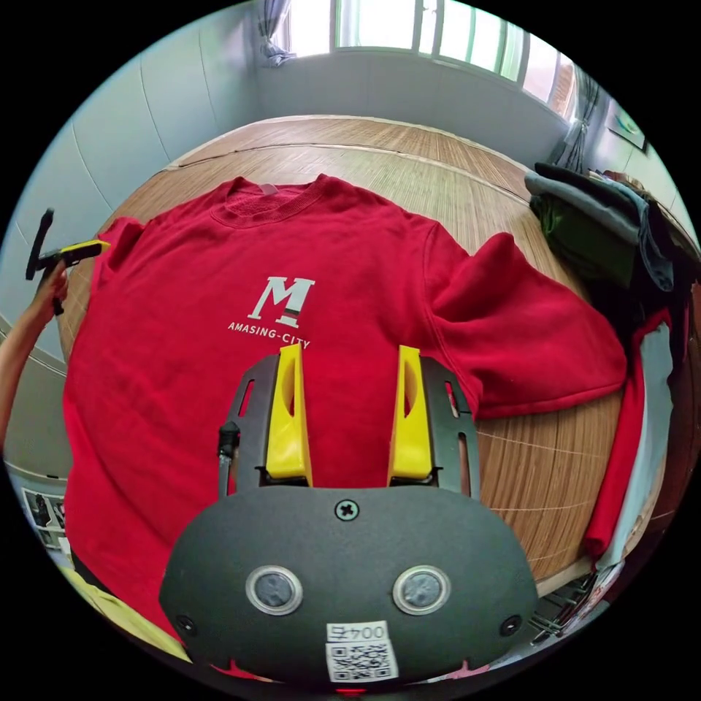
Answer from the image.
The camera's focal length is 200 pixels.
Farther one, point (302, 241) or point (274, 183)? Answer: Point (274, 183).
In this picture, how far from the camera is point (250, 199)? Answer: About 0.235 metres.
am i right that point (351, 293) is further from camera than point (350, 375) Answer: Yep.
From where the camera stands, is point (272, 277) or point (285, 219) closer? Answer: Point (272, 277).
